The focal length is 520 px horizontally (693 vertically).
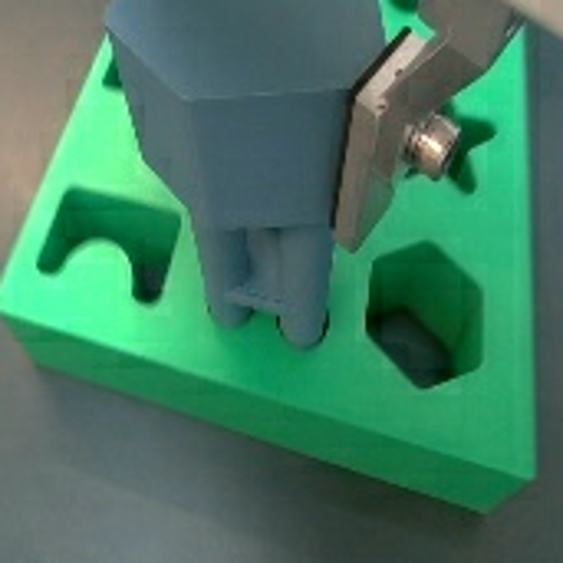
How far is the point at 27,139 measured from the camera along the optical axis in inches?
12.45

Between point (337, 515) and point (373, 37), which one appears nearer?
point (373, 37)

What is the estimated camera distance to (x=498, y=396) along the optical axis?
212 millimetres

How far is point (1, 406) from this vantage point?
9.99 inches

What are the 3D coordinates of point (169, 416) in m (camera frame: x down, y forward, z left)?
(0.050, 0.255, 0.056)

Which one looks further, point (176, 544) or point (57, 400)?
point (57, 400)

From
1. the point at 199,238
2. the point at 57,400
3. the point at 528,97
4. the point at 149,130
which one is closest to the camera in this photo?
the point at 149,130

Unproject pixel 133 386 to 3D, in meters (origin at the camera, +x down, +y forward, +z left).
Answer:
(0.038, 0.244, 0.071)

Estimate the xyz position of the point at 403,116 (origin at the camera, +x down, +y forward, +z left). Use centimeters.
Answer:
(-2.9, 12.0, -2.8)

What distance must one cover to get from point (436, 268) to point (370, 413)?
68 millimetres

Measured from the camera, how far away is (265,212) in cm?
15.1

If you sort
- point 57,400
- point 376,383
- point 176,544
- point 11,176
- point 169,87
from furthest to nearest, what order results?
point 11,176 → point 57,400 → point 176,544 → point 376,383 → point 169,87

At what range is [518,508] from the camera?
0.805 feet

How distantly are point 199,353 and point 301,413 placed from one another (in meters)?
0.05

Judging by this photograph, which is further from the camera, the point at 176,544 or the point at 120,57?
the point at 176,544

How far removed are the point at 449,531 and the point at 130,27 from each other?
0.21 meters

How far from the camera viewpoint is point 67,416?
0.25 metres

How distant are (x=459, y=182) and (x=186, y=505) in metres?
0.18

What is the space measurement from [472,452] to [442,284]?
6.5 centimetres

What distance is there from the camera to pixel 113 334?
0.713 ft

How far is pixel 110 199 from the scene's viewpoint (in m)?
0.24

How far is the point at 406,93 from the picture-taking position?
0.377 feet

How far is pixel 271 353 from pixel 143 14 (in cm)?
11.8
